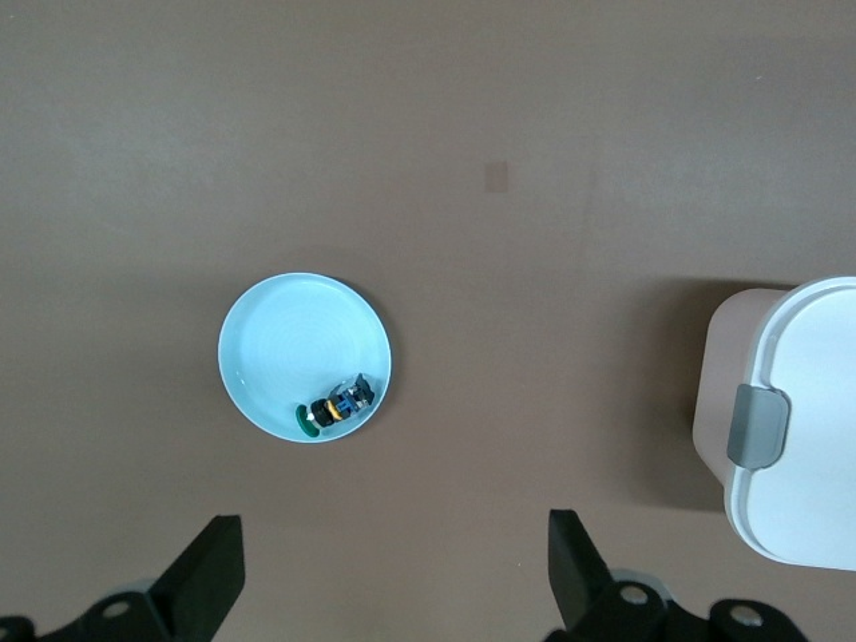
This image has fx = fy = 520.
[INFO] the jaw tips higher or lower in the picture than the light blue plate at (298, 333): lower
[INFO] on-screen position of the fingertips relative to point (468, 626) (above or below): above
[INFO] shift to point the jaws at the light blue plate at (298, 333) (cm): 13.4 to the left / 2.0 up
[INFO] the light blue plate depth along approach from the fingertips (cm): 39.6
